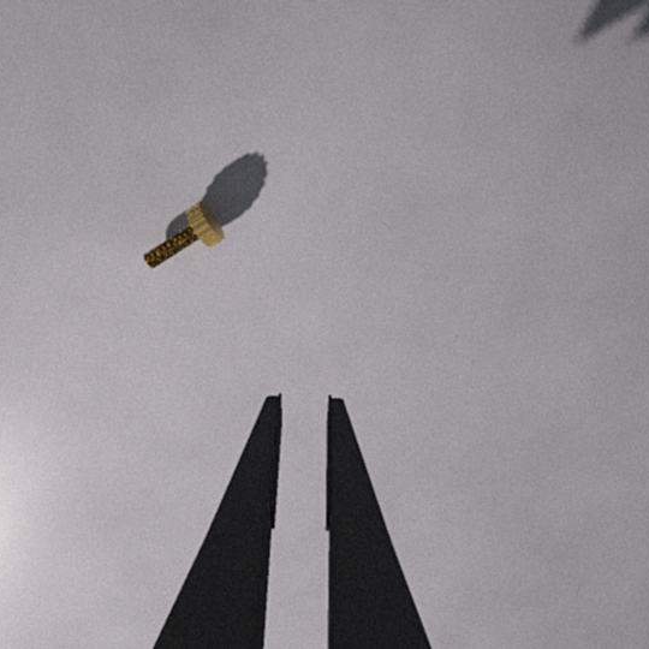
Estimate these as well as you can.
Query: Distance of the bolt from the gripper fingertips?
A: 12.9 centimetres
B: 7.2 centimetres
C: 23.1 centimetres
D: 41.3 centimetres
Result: B
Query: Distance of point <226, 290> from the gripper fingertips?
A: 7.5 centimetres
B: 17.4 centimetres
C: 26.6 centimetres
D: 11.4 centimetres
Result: A
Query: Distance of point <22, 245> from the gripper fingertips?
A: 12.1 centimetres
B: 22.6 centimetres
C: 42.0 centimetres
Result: A
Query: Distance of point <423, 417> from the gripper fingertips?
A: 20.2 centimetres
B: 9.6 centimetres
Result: B
